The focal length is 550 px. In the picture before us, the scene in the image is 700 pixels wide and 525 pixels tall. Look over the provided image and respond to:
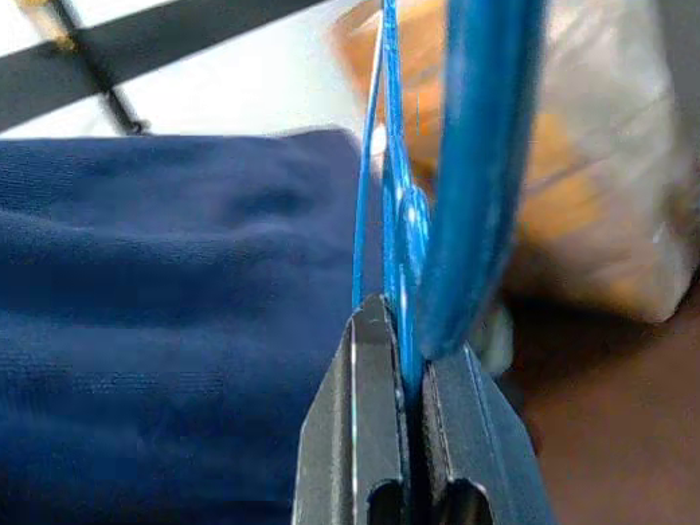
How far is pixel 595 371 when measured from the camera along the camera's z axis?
384 millimetres

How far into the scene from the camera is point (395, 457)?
6.7 cm

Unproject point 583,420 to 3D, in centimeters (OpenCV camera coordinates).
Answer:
(15.0, 10.1, 35.2)

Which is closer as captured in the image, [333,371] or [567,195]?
[333,371]

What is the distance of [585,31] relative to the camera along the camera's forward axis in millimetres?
376

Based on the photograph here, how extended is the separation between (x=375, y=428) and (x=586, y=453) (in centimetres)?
30.8

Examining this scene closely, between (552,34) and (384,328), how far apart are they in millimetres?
355

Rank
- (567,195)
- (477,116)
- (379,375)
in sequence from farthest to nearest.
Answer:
(567,195), (379,375), (477,116)

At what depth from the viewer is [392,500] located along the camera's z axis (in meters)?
0.066

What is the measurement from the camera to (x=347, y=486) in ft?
0.213

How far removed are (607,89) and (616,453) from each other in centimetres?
24.5

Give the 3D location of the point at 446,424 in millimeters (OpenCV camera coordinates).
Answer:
(12, 20, 69)

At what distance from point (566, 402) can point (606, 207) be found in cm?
13.8

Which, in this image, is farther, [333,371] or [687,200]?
[687,200]

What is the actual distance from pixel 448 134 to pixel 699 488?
310mm

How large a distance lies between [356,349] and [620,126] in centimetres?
37.7

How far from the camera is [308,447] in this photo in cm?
7.2

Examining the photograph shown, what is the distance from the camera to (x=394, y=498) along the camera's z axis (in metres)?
0.066

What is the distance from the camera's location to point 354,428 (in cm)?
7.0

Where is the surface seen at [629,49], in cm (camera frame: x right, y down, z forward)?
(21.2, -16.2, 40.2)

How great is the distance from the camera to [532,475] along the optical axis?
0.222 ft

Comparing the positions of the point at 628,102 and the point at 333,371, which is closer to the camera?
the point at 333,371

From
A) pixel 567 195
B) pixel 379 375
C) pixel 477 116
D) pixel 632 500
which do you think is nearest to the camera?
pixel 477 116
